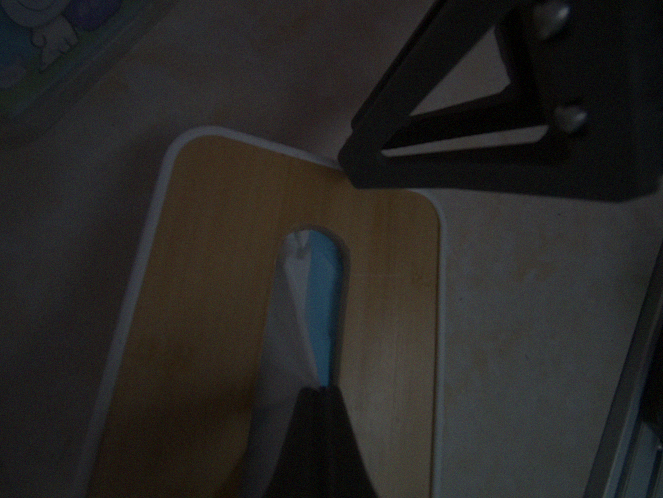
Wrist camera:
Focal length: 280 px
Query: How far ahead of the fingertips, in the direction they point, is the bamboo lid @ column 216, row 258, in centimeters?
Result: approx. 2.4 centimetres
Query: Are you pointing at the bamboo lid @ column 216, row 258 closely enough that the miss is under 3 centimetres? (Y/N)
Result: N
